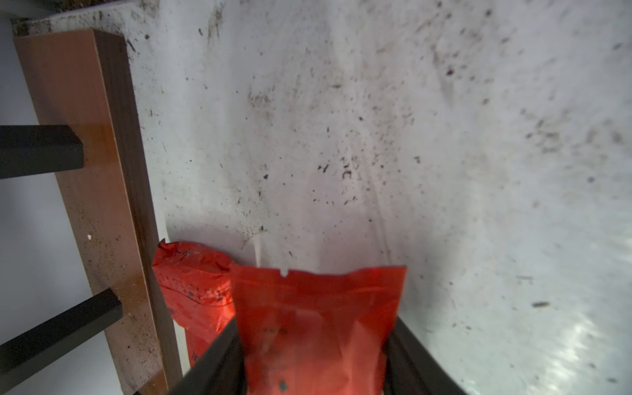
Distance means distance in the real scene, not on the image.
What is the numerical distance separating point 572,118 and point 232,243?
154 millimetres

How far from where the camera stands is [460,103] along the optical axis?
0.068 meters

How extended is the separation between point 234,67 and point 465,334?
144 mm

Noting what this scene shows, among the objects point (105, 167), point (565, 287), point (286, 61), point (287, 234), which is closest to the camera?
point (565, 287)

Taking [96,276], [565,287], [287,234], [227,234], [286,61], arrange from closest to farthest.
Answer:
[565,287]
[286,61]
[287,234]
[227,234]
[96,276]

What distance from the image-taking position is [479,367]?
0.084 m

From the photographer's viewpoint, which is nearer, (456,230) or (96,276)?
(456,230)

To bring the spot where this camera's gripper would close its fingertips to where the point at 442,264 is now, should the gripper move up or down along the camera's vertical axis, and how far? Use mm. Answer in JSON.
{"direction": "up", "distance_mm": 26}

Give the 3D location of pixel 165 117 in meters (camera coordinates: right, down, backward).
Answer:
(-0.095, -0.045, -0.142)

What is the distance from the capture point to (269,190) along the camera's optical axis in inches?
4.52

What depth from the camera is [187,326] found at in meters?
0.157

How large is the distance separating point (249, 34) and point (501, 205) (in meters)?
0.115

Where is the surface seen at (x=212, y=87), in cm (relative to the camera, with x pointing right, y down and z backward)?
(-5.2, -5.2, -11.6)

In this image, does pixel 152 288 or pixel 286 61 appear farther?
pixel 152 288

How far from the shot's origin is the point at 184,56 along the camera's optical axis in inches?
4.74

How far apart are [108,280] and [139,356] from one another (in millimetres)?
90

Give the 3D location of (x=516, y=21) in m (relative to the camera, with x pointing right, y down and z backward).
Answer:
(0.054, -0.042, -0.058)

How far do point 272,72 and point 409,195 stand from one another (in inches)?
2.93

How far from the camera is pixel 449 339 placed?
0.087 metres

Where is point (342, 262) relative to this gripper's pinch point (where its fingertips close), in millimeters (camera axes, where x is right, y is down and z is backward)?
(14, -20, -9)

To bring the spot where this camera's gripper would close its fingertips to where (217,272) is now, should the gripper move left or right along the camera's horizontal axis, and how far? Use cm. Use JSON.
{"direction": "left", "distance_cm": 5.5}

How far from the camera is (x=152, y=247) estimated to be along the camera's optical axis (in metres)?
0.184

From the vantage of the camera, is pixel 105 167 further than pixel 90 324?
No

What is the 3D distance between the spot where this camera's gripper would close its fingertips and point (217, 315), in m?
0.069

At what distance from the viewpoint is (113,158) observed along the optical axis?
15.7 cm

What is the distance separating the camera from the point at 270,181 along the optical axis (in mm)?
113

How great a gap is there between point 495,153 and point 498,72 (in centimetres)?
2.1
